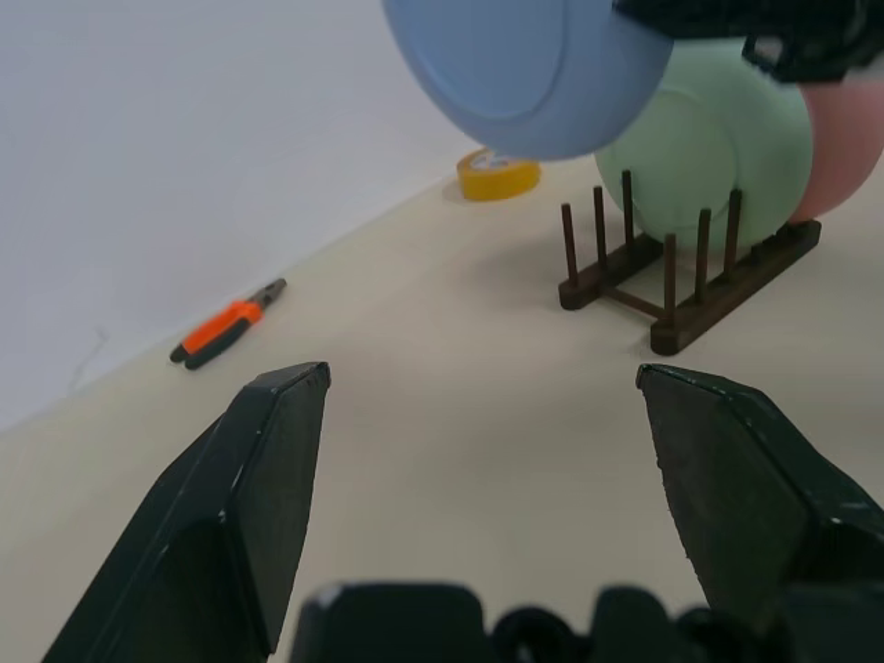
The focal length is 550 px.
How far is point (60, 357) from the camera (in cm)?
54.0
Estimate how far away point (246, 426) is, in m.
0.071
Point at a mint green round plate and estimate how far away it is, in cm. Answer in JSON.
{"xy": [710, 152], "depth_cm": 37.1}
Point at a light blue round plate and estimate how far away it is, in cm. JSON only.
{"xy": [524, 64], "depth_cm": 23.2}
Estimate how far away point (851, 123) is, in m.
0.368
